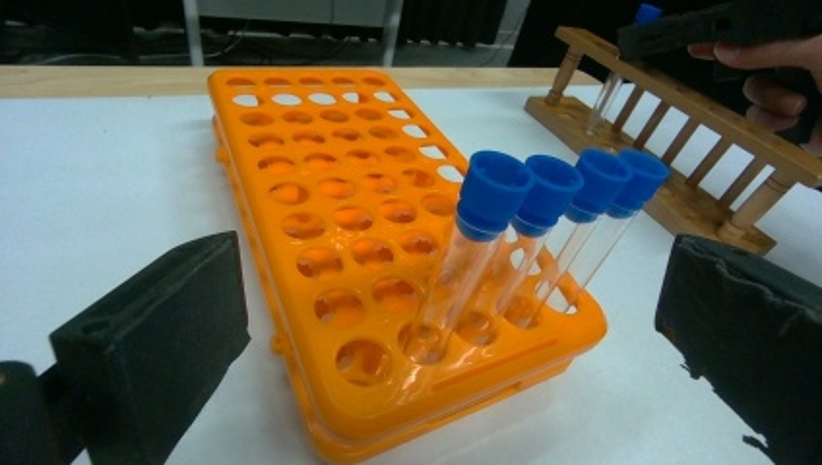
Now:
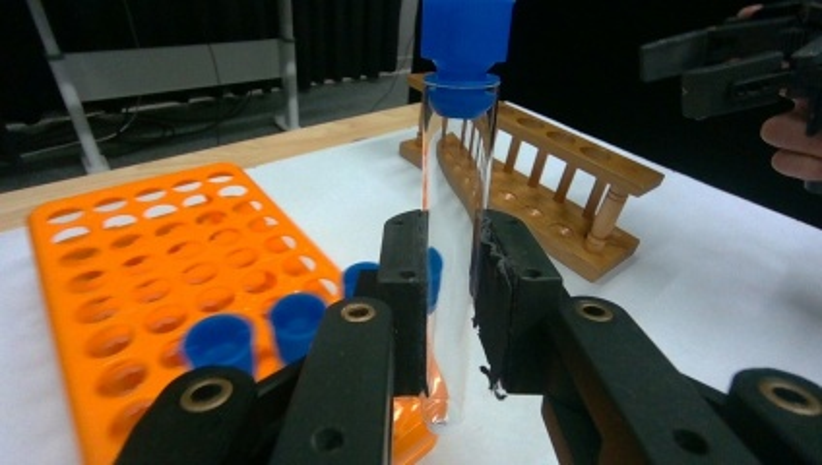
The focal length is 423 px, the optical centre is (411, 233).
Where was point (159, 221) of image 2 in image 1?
[322, 107]
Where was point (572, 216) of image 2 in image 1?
[704, 203]
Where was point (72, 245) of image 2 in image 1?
[249, 108]
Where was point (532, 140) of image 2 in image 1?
[687, 110]
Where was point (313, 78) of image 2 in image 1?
[409, 36]
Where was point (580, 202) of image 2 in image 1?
[715, 193]
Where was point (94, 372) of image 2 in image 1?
[279, 214]
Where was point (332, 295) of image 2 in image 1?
hidden
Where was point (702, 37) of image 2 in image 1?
out of view
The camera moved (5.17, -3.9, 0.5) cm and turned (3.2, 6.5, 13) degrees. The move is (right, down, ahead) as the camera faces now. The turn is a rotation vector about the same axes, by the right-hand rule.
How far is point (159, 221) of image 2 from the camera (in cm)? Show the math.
Same point in image 1: (322, 107)
Lens distortion: small
Corrected for the turn = (322, 107) rotated by (-3.2, -6.5, -13) degrees = (248, 157)
Shift in x = 248 - 159 = 89 px
Pixels from centre = 248 - 411 = -163 px
Depth = (focal length * move right - pixels from centre * move ahead) / shift = (423 * 5.17 - (-163) * 0.5) / 89 = (2186.91 - (-81.5)) / 89 = 2268.41 / 89 = 25.5 cm
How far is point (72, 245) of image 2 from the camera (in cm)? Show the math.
Same point in image 1: (249, 108)
Lens distortion: small
Corrected for the turn = (249, 108) rotated by (-3.2, -6.5, -13) degrees = (171, 174)
Shift in x = 171 - 72 = 99 px
Pixels from centre = 171 - 411 = -240 px
Depth = (focal length * move right - pixels from centre * move ahead) / shift = (423 * 5.17 - (-240) * 0.5) / 99 = (2186.91 - (-120)) / 99 = 2306.91 / 99 = 23.3 cm
